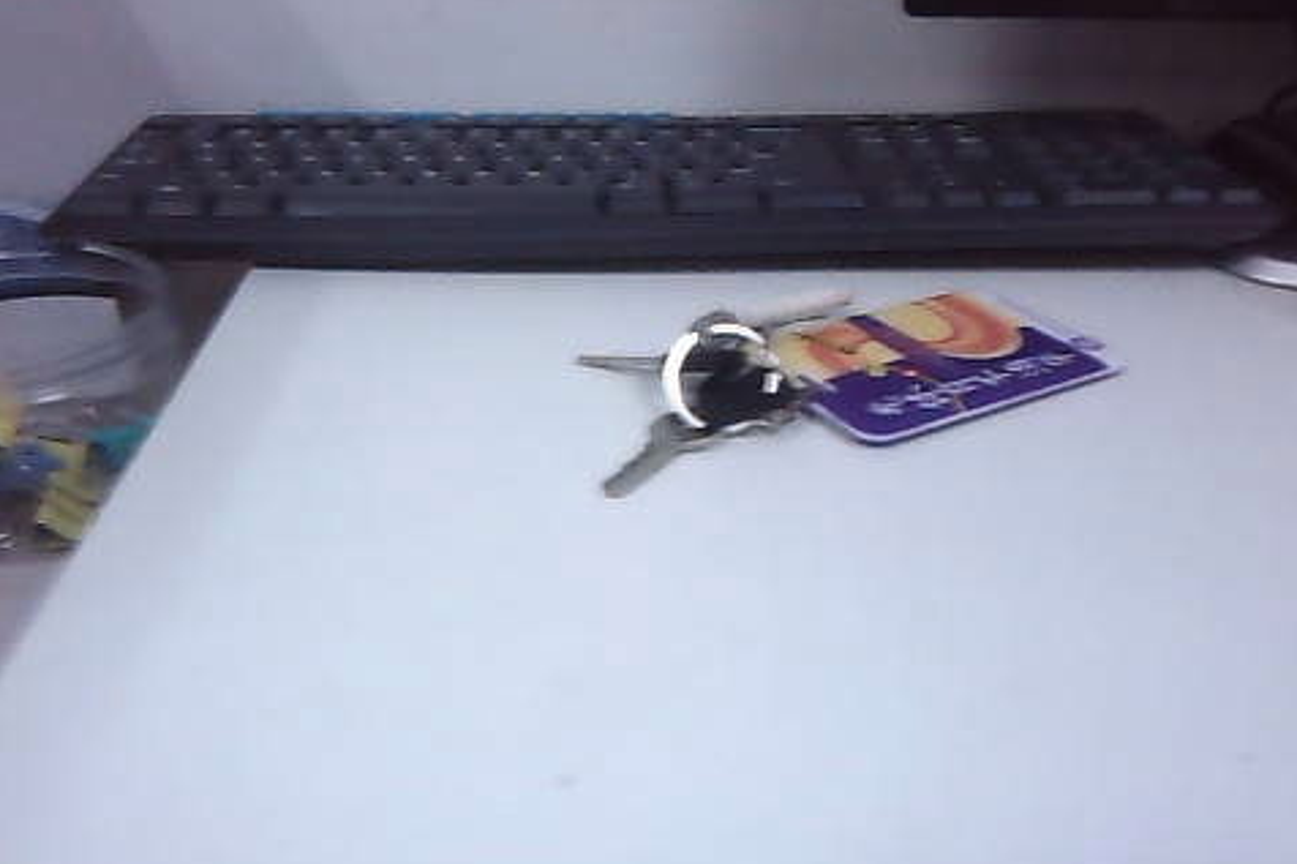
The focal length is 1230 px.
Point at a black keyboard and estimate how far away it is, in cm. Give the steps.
Position in the image: (273, 189)
Endpoints: (74, 191), (1254, 187)
Size in the image = √((1254 - 74)² + (191 - 187)²) = 1180 px
True size ≈ 42.9 cm
Distance from the camera = focal length · true size / size in the image = 1230 · 42.9 / 1180 = 44.7 cm
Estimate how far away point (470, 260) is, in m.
0.446
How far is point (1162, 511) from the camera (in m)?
0.328
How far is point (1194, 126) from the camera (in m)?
0.563
